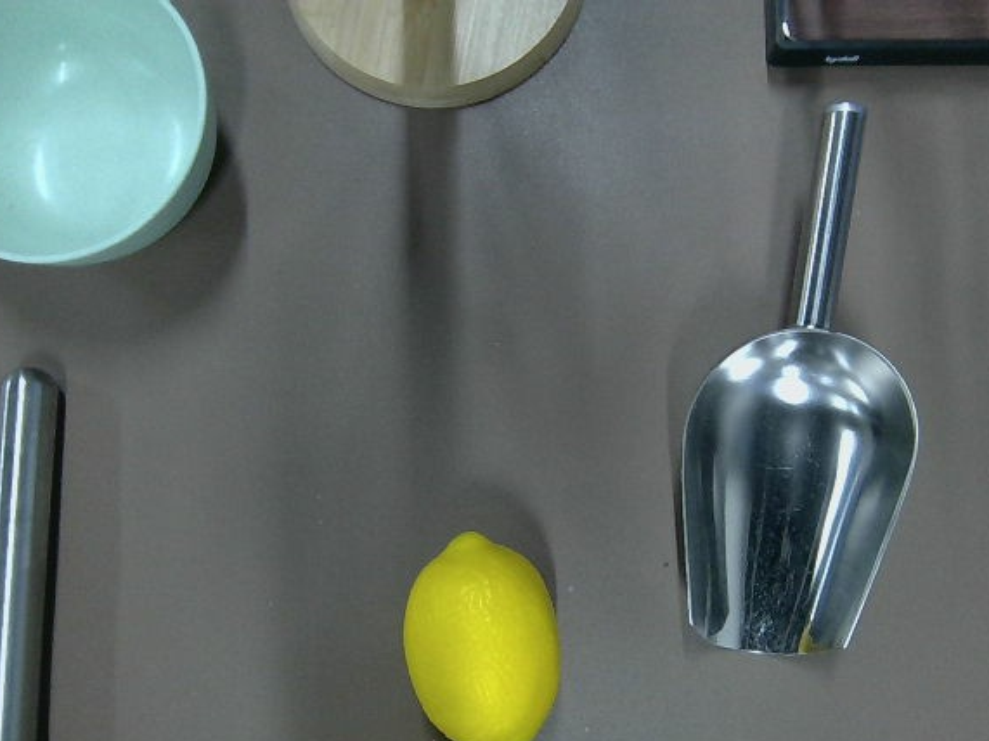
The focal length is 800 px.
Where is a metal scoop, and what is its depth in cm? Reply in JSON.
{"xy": [801, 433], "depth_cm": 34.1}
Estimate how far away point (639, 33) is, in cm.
39.0
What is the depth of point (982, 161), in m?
0.38
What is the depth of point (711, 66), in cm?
38.7
